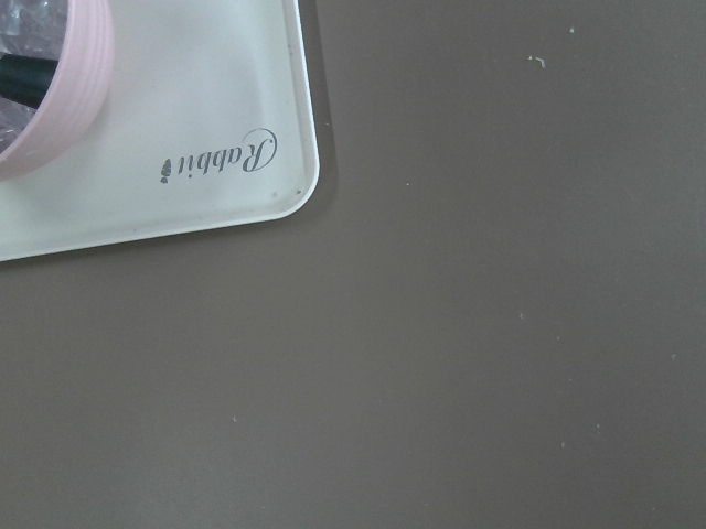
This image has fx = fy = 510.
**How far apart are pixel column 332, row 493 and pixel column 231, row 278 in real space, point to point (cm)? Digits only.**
16.7

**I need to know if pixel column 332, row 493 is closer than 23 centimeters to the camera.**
nope

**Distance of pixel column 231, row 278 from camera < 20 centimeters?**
nope

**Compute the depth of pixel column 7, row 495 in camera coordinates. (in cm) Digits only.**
39.8

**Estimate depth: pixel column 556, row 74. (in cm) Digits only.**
32.4

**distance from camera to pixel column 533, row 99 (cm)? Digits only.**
32.7

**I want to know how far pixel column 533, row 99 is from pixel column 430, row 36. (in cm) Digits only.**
7.8

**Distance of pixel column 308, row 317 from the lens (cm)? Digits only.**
35.5

